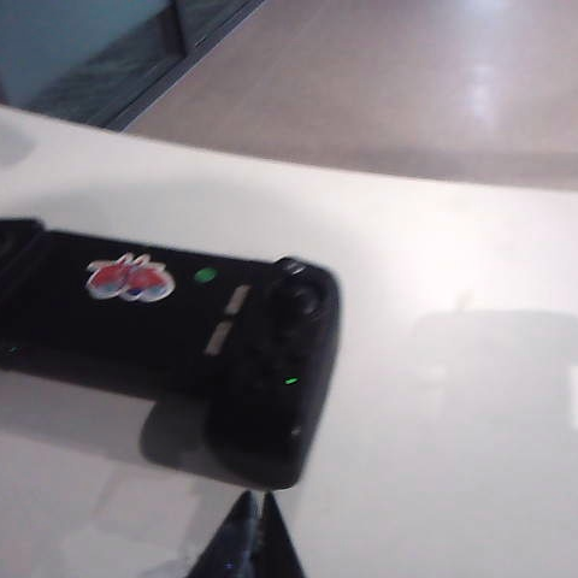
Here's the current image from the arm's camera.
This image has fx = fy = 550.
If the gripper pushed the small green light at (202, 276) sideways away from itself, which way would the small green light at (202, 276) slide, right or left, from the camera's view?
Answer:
left
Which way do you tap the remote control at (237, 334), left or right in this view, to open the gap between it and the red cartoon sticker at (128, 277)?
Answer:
right
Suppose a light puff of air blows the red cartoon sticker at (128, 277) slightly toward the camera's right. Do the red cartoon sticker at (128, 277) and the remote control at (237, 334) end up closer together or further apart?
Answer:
closer together
